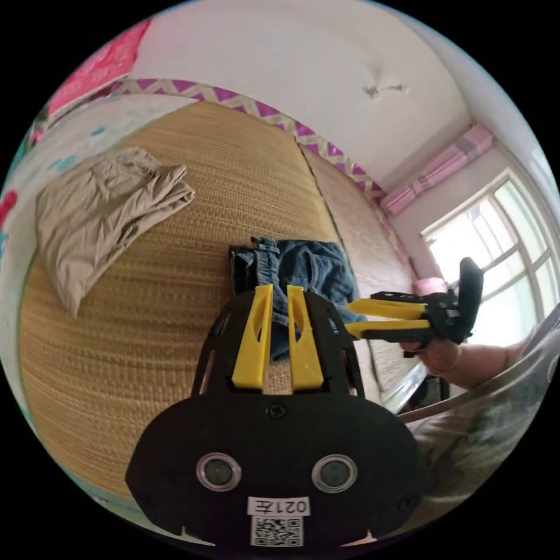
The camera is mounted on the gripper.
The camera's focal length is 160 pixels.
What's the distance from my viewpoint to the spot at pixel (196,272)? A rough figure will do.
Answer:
0.37 meters
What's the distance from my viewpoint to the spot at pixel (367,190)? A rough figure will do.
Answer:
2.25 meters
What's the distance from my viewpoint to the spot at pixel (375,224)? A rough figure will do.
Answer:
1.60 meters
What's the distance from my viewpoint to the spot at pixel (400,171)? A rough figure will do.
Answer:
1.85 meters
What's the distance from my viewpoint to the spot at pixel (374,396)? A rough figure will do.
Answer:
0.53 meters
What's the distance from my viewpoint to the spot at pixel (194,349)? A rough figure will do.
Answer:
0.30 meters
